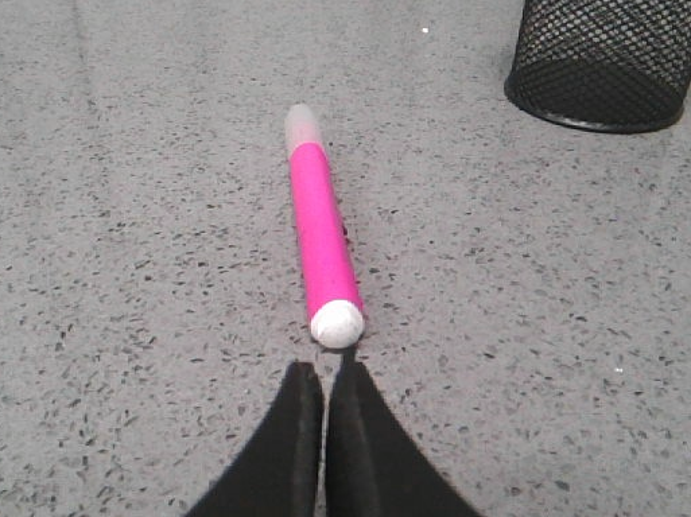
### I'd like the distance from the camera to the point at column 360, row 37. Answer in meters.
roughly 0.393 meters

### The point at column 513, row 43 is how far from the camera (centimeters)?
roughly 38.7 centimeters

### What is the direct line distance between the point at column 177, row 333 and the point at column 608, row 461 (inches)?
roughly 4.6 inches

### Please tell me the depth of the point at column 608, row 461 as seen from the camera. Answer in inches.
roughly 6.4 inches

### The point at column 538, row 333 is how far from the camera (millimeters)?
roughly 196 millimeters

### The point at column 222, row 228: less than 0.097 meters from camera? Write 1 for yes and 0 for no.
0

